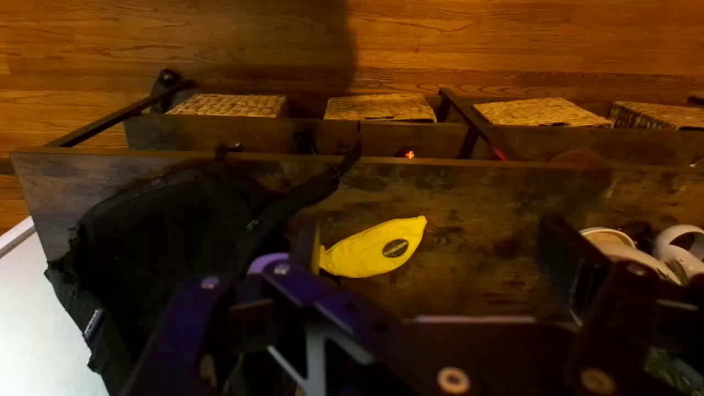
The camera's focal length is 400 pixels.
<question>The yellow toy at pixel x=362, y=255 width?
(a) 38 mm (b) 132 mm (c) 87 mm (d) 58 mm</question>
<answer>c</answer>
<question>what is distance between the black bag at pixel x=165, y=236 and the yellow toy at pixel x=362, y=255
(a) 335 mm (b) 160 mm</question>
<answer>a</answer>
<question>Camera-to-worktop at pixel x=483, y=201 range?
(a) 461 mm (b) 734 mm</question>
<answer>b</answer>
<question>Measure the yellow toy at pixel x=362, y=255 for me, longest side.
(a) 763 mm (b) 196 mm (c) 387 mm (d) 99 mm</question>
<answer>b</answer>
<question>Please tell me the depth of the yellow toy at pixel x=362, y=255 as seen from the camera.
(a) 219 mm (b) 727 mm (c) 1322 mm (d) 399 mm</question>
<answer>b</answer>
